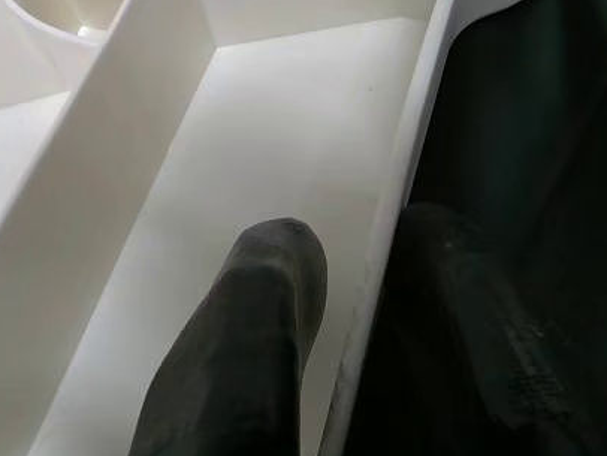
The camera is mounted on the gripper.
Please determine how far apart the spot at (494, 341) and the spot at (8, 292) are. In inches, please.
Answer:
3.2
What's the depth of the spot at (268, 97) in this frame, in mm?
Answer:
149
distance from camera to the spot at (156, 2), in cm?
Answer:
13.3
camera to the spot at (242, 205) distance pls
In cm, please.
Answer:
13.7
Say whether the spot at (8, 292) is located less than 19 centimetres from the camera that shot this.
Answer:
yep
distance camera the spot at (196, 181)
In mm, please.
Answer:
143
